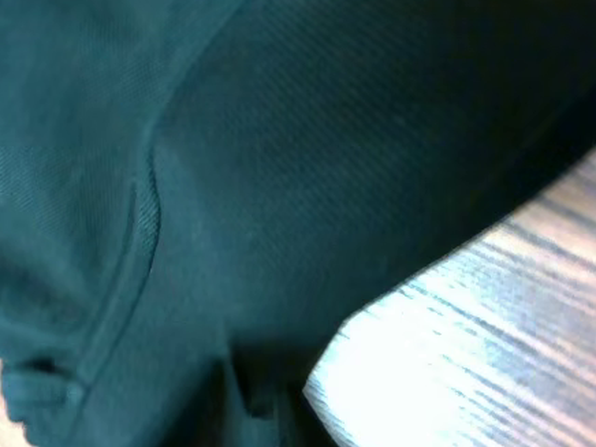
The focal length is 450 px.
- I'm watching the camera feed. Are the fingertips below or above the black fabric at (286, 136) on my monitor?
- below
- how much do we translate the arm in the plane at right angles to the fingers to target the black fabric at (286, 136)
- right 0.4 inches, up 1.7 inches
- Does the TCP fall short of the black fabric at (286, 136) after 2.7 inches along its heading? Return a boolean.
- false
